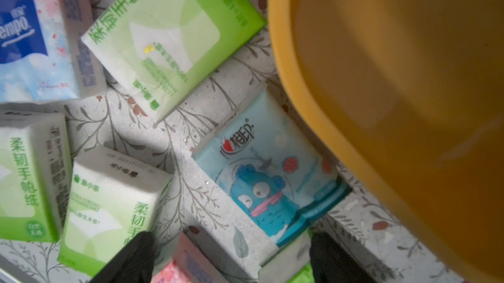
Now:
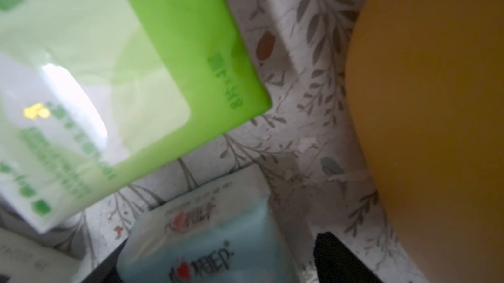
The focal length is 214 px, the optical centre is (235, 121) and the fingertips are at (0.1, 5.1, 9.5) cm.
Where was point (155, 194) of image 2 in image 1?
[211, 120]
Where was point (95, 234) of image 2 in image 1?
[178, 155]
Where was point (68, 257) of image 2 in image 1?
[165, 172]
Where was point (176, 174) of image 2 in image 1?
[222, 102]
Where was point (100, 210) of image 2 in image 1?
[179, 136]
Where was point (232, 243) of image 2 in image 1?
[250, 119]
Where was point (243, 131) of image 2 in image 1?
[261, 61]
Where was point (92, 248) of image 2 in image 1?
[178, 166]
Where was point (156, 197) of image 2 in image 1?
[212, 122]
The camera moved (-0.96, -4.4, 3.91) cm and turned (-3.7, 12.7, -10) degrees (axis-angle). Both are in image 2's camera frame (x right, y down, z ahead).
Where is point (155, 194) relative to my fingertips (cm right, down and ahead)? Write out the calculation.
In image 1: (211, 120)
Lens distortion: small
With the camera's turn undone = (211, 120) rotated by (3.7, -12.7, 10) degrees = (163, 97)
Shift in y = 97 - 194 = -97 px
Pixels from centre = 97 - 121 = -24 px
Depth = (focal length * move down - pixels from centre * move ahead) / shift = (214 * (-4.4) - (-24) * 3.91) / (-97) = (-941.6 - (-93.84)) / (-97) = -847.76 / (-97) = 8.7 cm
Right of the camera ≈ -3.3 cm
Down from the camera ≈ 2.8 cm
Offset = (right, down, depth) - fingertips = (-3.3, 2.8, 8.7) - (0.1, 5.1, 9.5) = (-3.4, -2.3, -0.8) cm
Between the fingers? no
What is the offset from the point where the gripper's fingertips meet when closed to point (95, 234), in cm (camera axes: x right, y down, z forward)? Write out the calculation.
In image 1: (178, 155)
Lens distortion: small
With the camera's turn undone = (178, 155) rotated by (3.7, -12.7, 10) degrees = (119, 128)
Shift in y = 128 - 234 = -106 px
Pixels from centre = 128 - 121 = 7 px
Depth = (focal length * move down - pixels from centre * move ahead) / shift = (214 * (-4.4) - 7 * 3.91) / (-106) = (-941.6 - 27.37) / (-106) = -968.97 / (-106) = 9.1 cm
Right of the camera ≈ -6.0 cm
Down from the camera ≈ 4.5 cm
Offset = (right, down, depth) - fingertips = (-6.0, 4.5, 9.1) - (0.1, 5.1, 9.5) = (-6.1, -0.6, -0.4) cm
Between the fingers? no
